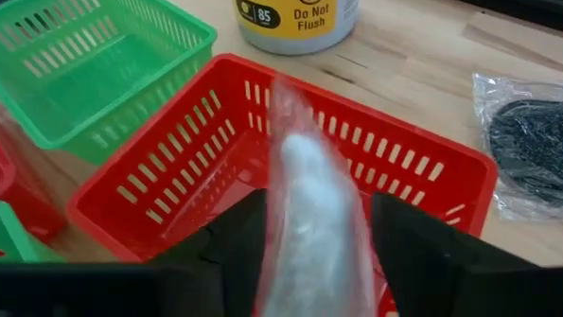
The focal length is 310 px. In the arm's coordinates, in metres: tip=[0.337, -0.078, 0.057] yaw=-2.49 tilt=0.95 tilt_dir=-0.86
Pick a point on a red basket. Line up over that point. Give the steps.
Red basket: at (187, 167)
Spot straight below the gripper: (319, 207)
Error right in the picture ≈ -0.075 m
Error up in the picture ≈ 0.047 m
Picture right, in the arm's axes = (cos(yaw), sin(yaw)) = (cos(-2.49), sin(-2.49)) = (-0.795, -0.606)
Picture up, in the arm's axes = (-sin(yaw), cos(yaw)) = (0.606, -0.795)
Move = error right × picture right + error up × picture up = -0.075 × (-0.795, -0.606) + 0.047 × (0.606, -0.795) = (0.088, 0.008) m
Goal = tip + move = (0.337, -0.078) + (0.088, 0.008) = (0.425, -0.070) m
Distance to move = √(0.088² + 0.008²) = 0.088 m
Already lined up (within 0.02 m)? 0.088 ≥ 0.02, so no
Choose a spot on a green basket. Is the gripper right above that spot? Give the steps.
Green basket: at (98, 48)
Spot straight below the gripper: (319, 207)
Error right in the picture ≈ -0.185 m
Error up in the picture ≈ 0.178 m
Picture right, in the arm's axes = (cos(yaw), sin(yaw)) = (cos(-2.49), sin(-2.49)) = (-0.795, -0.606)
Picture up, in the arm's axes = (-sin(yaw), cos(yaw)) = (0.606, -0.795)
Move = error right × picture right + error up × picture up = -0.185 × (-0.795, -0.606) + 0.178 × (0.606, -0.795) = (0.255, -0.029) m
Goal = tip + move = (0.337, -0.078) + (0.255, -0.029) = (0.592, -0.107) m
Distance to move = √(0.255² + (-0.029)²) = 0.257 m
Lined up (within 0.02 m)? 0.257 ≥ 0.02, so no
